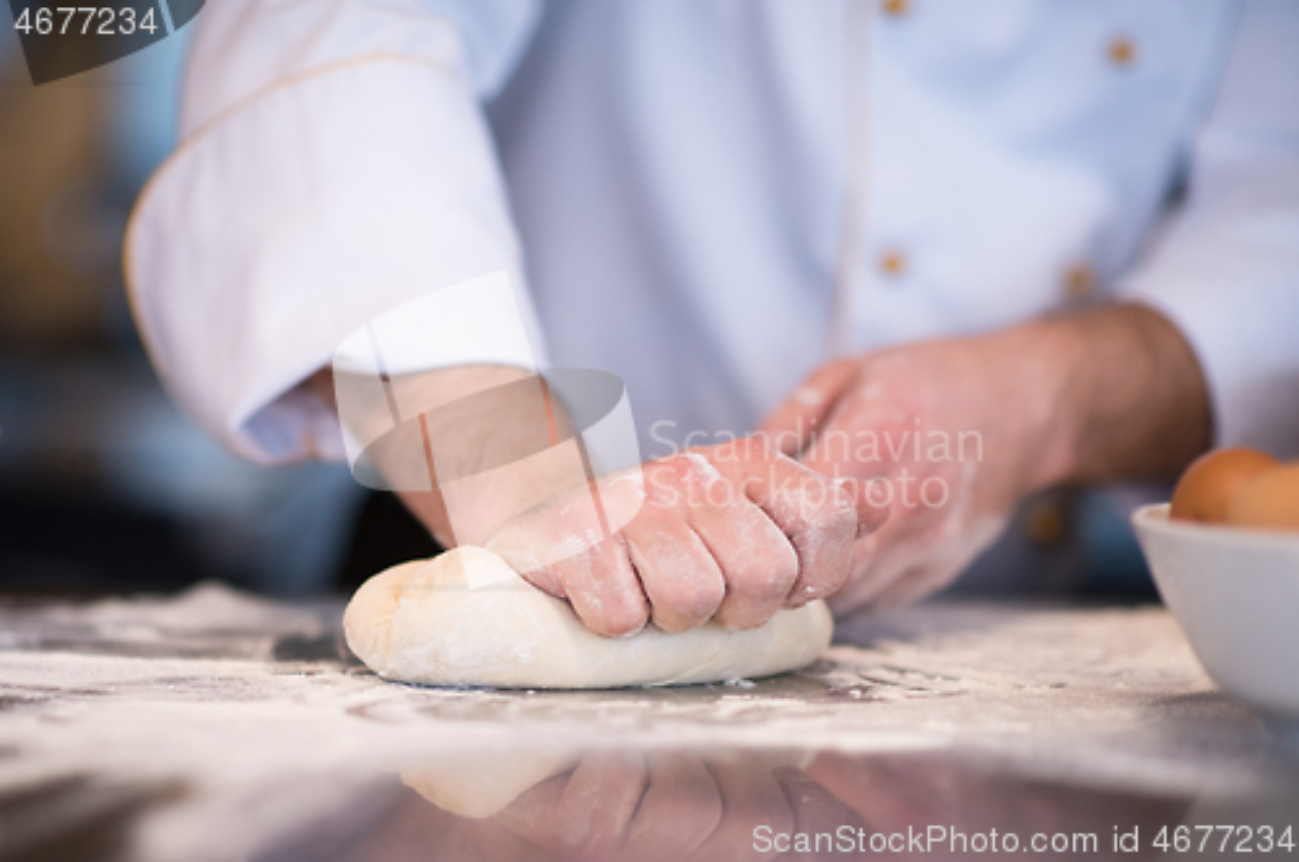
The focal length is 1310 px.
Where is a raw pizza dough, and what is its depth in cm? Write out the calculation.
Location: (546, 632)
Edge pixels: (344, 616), (811, 658)
Size in the image = √((811 - 344)² + (658 - 616)²) = 469 px
Actual size ≈ 24.0 cm
Distance = focal length · actual size / size in the image = 1310 · 24.0 / 469 = 67.0 cm
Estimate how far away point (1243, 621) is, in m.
0.56
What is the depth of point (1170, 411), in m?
0.97
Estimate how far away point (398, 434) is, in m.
0.76
